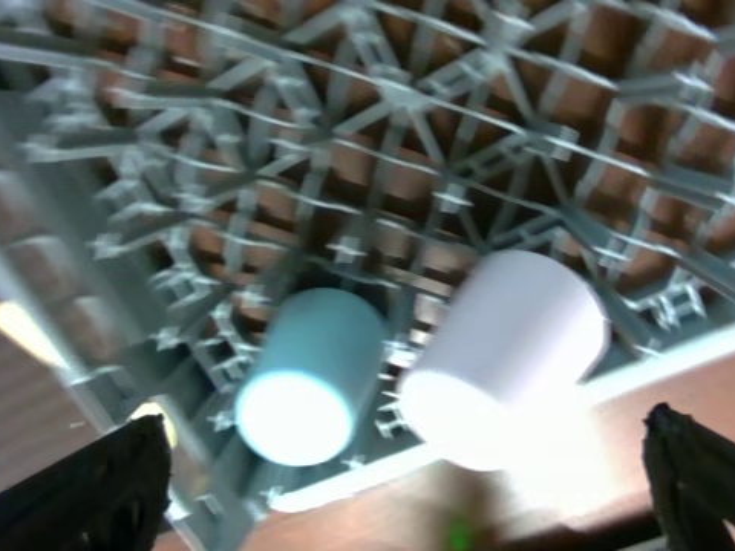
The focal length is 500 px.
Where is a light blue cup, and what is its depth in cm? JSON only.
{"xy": [311, 381], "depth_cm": 23.4}
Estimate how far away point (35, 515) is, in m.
0.063
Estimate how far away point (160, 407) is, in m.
0.298
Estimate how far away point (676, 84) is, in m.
0.248
